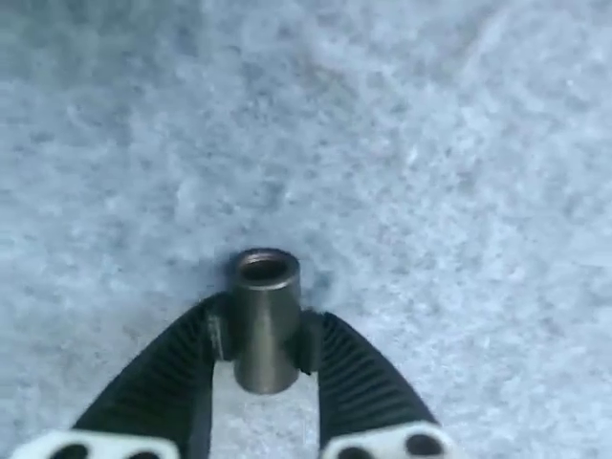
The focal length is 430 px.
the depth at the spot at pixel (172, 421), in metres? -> 0.082 m
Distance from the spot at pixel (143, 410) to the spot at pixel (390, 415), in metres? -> 0.048 m
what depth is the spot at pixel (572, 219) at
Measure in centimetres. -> 11.1 cm
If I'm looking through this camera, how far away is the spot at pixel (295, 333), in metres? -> 0.114 m
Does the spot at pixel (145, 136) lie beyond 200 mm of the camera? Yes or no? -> no
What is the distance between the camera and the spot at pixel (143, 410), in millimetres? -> 84 mm
